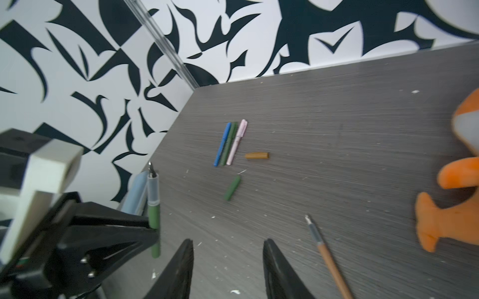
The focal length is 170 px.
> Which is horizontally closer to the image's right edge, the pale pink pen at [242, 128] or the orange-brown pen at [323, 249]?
The orange-brown pen
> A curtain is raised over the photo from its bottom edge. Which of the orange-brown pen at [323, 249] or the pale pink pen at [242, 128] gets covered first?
The orange-brown pen
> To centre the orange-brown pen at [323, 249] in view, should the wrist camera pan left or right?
Right
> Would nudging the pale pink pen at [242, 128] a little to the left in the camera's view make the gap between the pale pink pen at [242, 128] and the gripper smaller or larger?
Smaller
